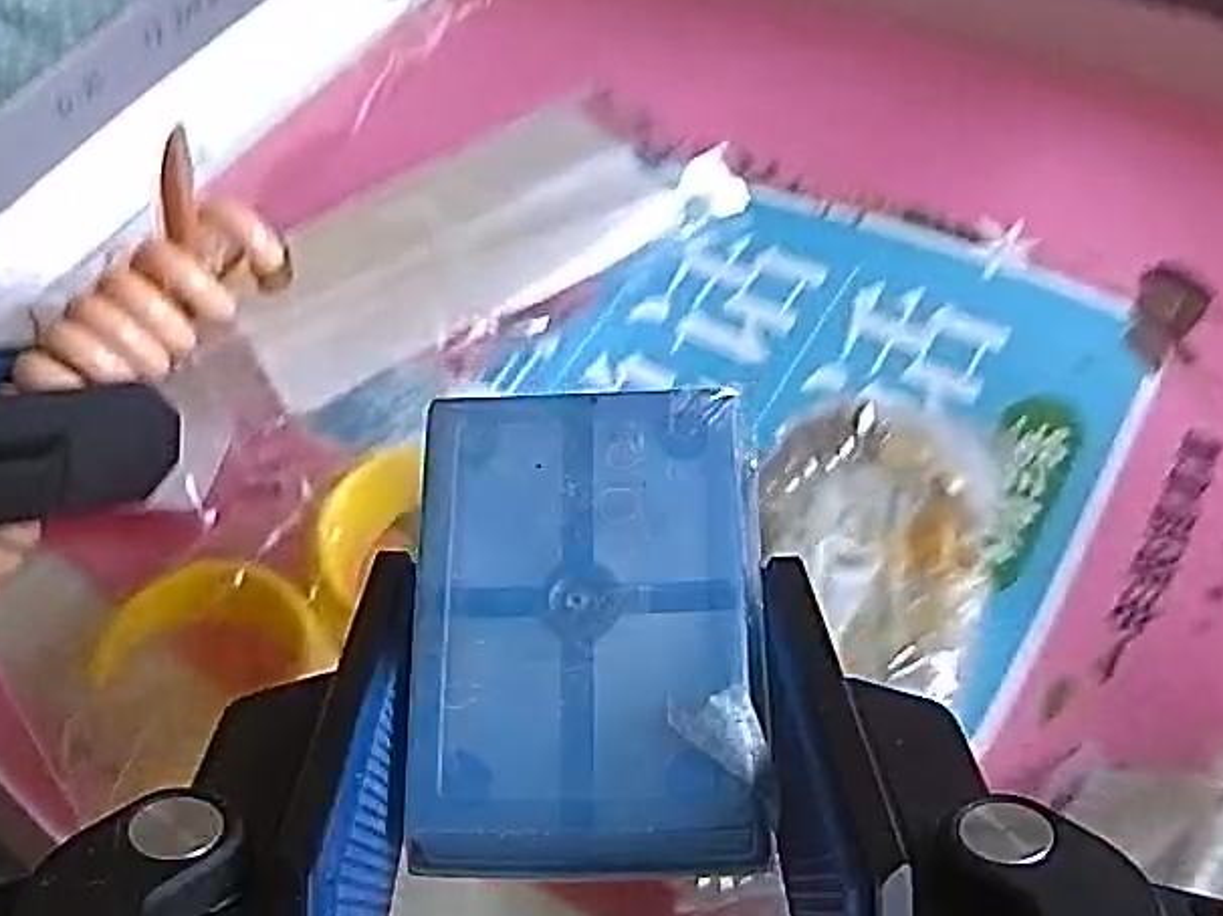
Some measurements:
[request] Does the small blue plastic case fit in 12 mm of space side to side? Yes or no?
[reply] no
